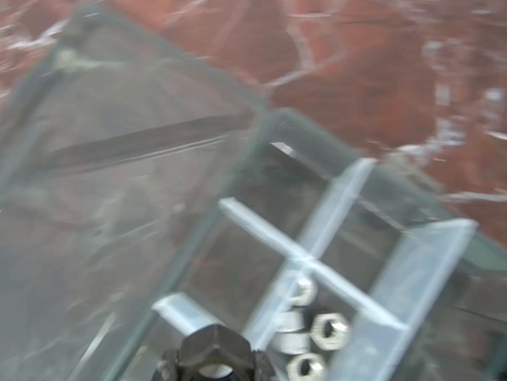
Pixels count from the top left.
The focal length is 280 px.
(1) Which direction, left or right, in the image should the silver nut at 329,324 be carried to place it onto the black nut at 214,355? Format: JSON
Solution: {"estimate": "left"}
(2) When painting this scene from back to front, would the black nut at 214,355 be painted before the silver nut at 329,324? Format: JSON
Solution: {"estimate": "no"}
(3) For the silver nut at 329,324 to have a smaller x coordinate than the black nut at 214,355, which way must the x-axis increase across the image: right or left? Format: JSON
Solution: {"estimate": "left"}
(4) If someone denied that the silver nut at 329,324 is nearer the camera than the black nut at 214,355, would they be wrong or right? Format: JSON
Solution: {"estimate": "right"}
